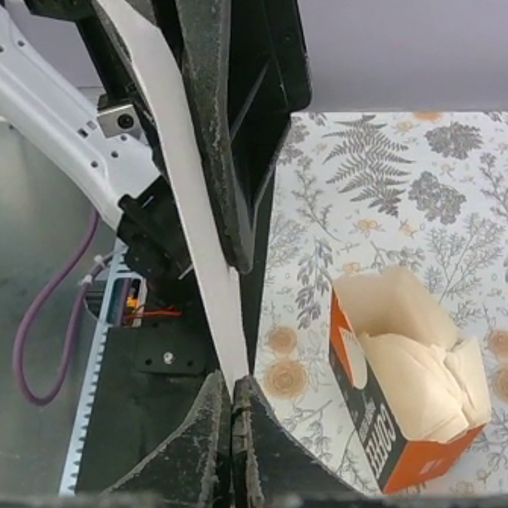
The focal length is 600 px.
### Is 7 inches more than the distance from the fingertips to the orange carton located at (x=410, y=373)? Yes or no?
no

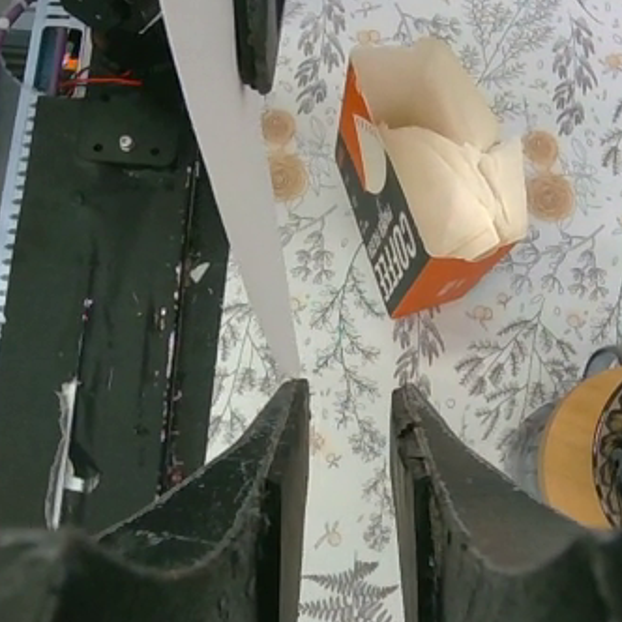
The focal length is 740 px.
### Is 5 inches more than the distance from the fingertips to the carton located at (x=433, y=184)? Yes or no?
no

